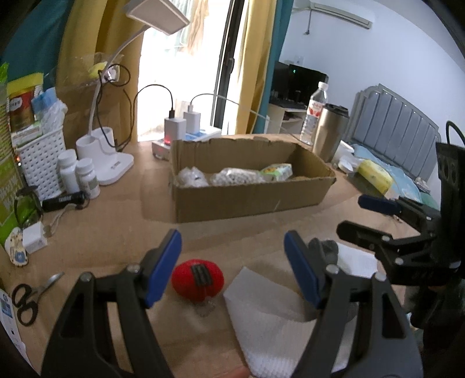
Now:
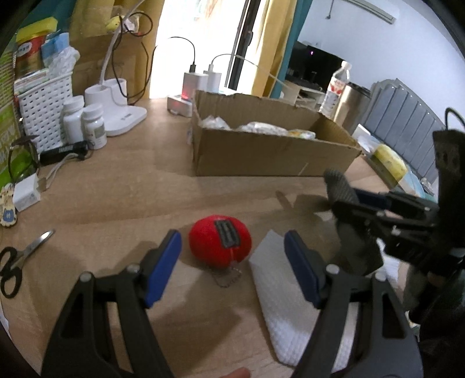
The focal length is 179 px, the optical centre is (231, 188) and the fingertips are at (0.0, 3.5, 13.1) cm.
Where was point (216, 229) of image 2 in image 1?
[191, 272]
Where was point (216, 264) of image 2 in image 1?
[194, 298]
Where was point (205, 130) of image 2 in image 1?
[178, 188]
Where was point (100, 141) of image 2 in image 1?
[94, 191]
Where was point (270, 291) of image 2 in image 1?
[243, 319]
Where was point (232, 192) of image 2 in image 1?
[210, 235]
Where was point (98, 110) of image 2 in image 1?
[89, 165]
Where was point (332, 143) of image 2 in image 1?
[302, 179]
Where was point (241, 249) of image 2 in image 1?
[213, 288]
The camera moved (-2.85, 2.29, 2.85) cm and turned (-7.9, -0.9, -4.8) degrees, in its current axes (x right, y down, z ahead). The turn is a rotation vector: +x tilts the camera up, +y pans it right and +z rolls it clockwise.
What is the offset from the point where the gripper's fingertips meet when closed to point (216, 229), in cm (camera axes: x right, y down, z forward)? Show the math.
In image 1: (191, 272)
Lens distortion: too large to triangulate
Depth by eye ≈ 13.0 cm
Right of the camera = (x - centre x) * depth / focal length = (216 - 231) * 13.0 / 179 = -1.1 cm
Down from the camera = (y - centre y) * depth / focal length = (229 - 188) * 13.0 / 179 = 3.0 cm
Offset = (right, down, depth) - fingertips = (-1.1, 3.0, 13.0) - (0.0, 3.5, 13.1) = (-1.1, -0.5, -0.1) cm
Would the fingertips close on that exact spot? yes
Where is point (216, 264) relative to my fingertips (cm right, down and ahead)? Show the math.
In image 1: (194, 298)
Lens distortion: too large to triangulate
Depth by eye ≈ 12.2 cm
Right of the camera ≈ -1.1 cm
Down from the camera ≈ 5.6 cm
Offset = (right, down, depth) - fingertips = (-1.1, 5.6, 12.2) - (0.0, 3.5, 13.1) = (-1.1, 2.1, -0.9) cm
Would the fingertips close on that exact spot? no
